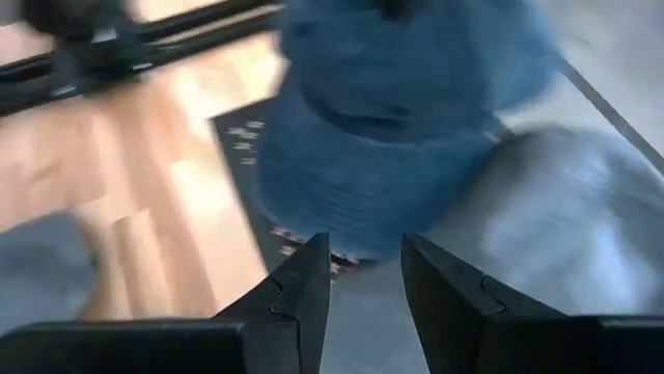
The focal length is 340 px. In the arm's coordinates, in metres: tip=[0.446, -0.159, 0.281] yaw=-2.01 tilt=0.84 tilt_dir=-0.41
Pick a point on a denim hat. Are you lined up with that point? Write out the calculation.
Denim hat: pixel (384, 128)
Going straight down, the gripper lands at: (360, 300)
Offset right in the image ≈ 0.015 m
Offset up in the image ≈ 0.091 m
Image right, in the arm's axes = (cos(yaw), sin(yaw)) = (cos(-2.01), sin(-2.01)) = (-0.425, -0.905)
Image up, in the arm's axes = (-sin(yaw), cos(yaw)) = (0.905, -0.425)
Move = offset right × image right + offset up × image up = 0.015 × (-0.425, -0.905) + 0.091 × (0.905, -0.425) = (0.076, -0.052) m
New position = tip + move = (0.446, -0.159) + (0.076, -0.052) = (0.522, -0.211) m
Length of the move = √(0.076² + (-0.052)²) = 0.092 m
Lined up (within 0.02 m)? 0.092 ≥ 0.02, so no
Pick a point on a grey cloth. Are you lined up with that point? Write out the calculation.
Grey cloth: pixel (47, 266)
Going straight down, the gripper lands at: (360, 300)
Offset right in the image ≈ -0.314 m
Offset up in the image ≈ 0.049 m
Image right, in the arm's axes = (cos(yaw), sin(yaw)) = (cos(-2.01), sin(-2.01)) = (-0.425, -0.905)
Image up, in the arm's axes = (-sin(yaw), cos(yaw)) = (0.905, -0.425)
Move = offset right × image right + offset up × image up = -0.314 × (-0.425, -0.905) + 0.049 × (0.905, -0.425) = (0.178, 0.263) m
New position = tip + move = (0.446, -0.159) + (0.178, 0.263) = (0.624, 0.104) m
Length of the move = √(0.178² + 0.263²) = 0.318 m
Lined up (within 0.02 m)? 0.318 ≥ 0.02, so no
